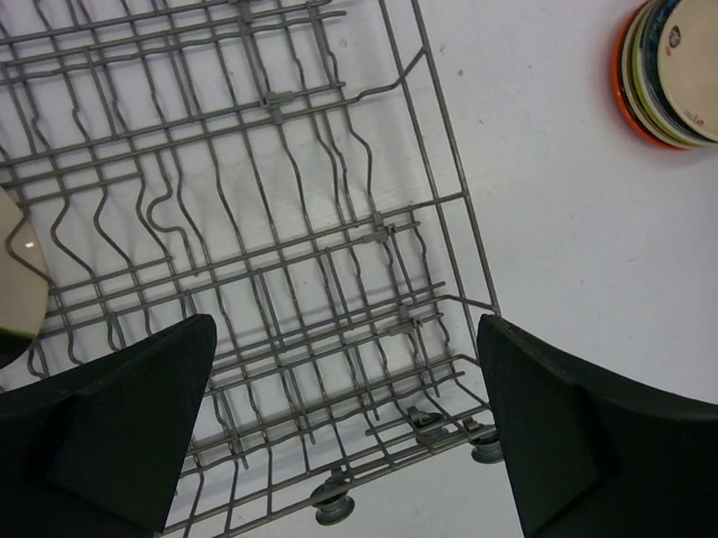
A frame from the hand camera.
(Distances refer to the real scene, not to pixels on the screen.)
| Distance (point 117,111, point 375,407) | 32 centimeters |
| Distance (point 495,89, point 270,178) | 22 centimeters |
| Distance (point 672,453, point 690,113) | 44 centimeters |
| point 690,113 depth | 38 centimeters |
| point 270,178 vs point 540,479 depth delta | 26 centimeters |
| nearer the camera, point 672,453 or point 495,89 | Point 672,453 |
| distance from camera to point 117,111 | 33 centimeters |
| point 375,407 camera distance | 38 centimeters |
